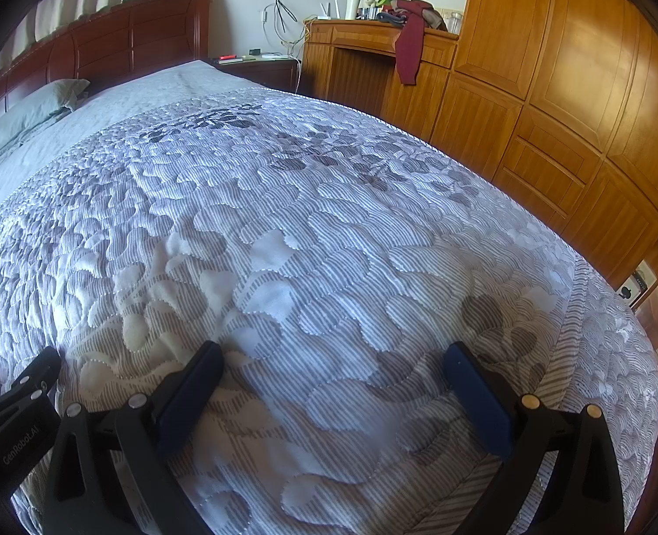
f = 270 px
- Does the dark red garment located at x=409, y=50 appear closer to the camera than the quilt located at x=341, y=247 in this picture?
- no
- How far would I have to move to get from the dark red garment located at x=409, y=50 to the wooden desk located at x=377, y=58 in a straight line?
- Just about 72.2 cm.
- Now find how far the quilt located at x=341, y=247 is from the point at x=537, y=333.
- Estimated: 12.3 cm.
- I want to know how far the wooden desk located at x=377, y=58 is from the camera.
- Looks like 146.3 cm.
